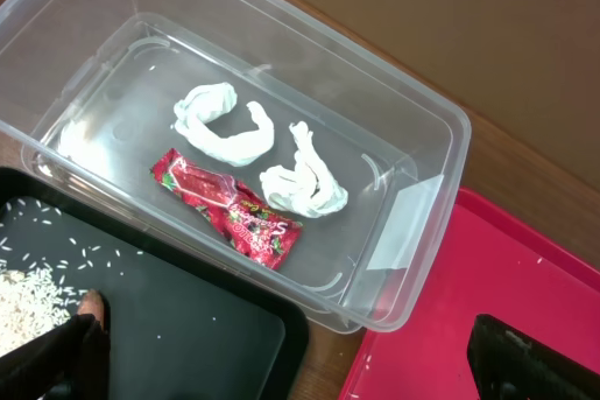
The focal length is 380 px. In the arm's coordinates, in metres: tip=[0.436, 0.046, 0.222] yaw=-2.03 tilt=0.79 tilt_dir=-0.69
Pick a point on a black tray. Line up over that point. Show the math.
Black tray: at (211, 335)
Going straight down, the gripper lands at: (223, 325)
Error right in the image ~ -0.009 m
Error up in the image ~ -0.008 m
Image right, in the arm's axes = (cos(yaw), sin(yaw)) = (cos(-2.03), sin(-2.03)) = (-0.443, -0.896)
Image up, in the arm's axes = (-sin(yaw), cos(yaw)) = (0.896, -0.443)
Move = error right * image right + error up * image up = -0.009 * (-0.443, -0.896) + (-0.008) * (0.896, -0.443) = (-0.003, 0.012) m
Target = tip + move = (0.436, 0.046) + (-0.003, 0.012) = (0.433, 0.058) m
Length of the move = sqrt((-0.003)**2 + 0.012**2) = 0.012 m
Lined up already (within 0.02 m)? 0.012 < 0.02, so yes
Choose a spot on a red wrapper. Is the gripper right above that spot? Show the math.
Red wrapper: at (258, 230)
Going straight down, the gripper lands at: (223, 325)
Error right in the image ~ 0.024 m
Error up in the image ~ 0.077 m
Image right, in the arm's axes = (cos(yaw), sin(yaw)) = (cos(-2.03), sin(-2.03)) = (-0.443, -0.896)
Image up, in the arm's axes = (-sin(yaw), cos(yaw)) = (0.896, -0.443)
Move = error right * image right + error up * image up = 0.024 * (-0.443, -0.896) + 0.077 * (0.896, -0.443) = (0.058, -0.056) m
Target = tip + move = (0.436, 0.046) + (0.058, -0.056) = (0.494, -0.010) m
Length of the move = sqrt(0.058**2 + (-0.056)**2) = 0.081 m
Lined up (within 0.02 m)? 0.081 >= 0.02, so no
